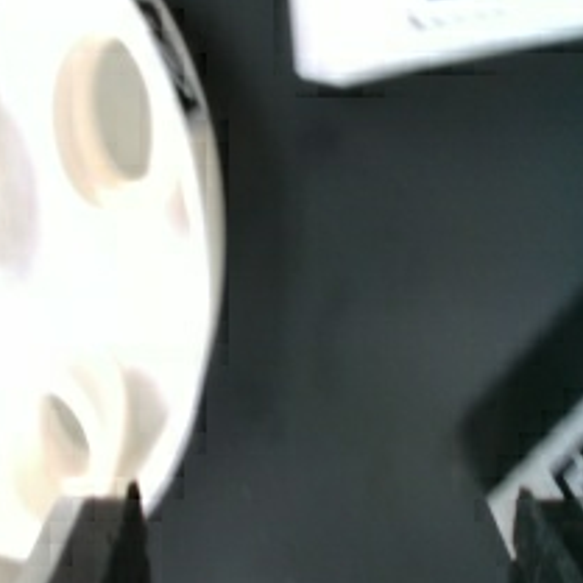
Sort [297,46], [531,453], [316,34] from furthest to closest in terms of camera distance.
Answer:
[531,453], [297,46], [316,34]

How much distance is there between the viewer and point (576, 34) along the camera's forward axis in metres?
0.14

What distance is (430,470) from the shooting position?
164mm

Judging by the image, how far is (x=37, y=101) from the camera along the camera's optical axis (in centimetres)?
13.5

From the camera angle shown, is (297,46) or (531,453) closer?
(297,46)

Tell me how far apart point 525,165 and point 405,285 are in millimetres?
45

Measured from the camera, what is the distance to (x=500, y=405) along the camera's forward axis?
0.16m

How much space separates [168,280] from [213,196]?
0.077 feet

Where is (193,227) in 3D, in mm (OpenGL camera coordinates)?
(-26, 9, -116)

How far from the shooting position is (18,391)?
0.14 metres

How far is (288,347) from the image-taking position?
15.4 cm

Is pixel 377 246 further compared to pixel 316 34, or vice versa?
pixel 377 246

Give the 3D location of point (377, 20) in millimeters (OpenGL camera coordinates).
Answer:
(20, 35, -101)

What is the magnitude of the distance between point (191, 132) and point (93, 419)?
0.198 feet

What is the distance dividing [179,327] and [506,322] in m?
0.11

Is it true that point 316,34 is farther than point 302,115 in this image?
No

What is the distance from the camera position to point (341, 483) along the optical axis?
16.4 centimetres

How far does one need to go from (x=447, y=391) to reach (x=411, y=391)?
0.043 feet

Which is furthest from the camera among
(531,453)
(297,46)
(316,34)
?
(531,453)

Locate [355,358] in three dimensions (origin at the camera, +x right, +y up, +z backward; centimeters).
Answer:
(2.3, -1.3, -15.5)

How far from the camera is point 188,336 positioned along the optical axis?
0.399ft

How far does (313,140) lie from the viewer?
0.466 ft
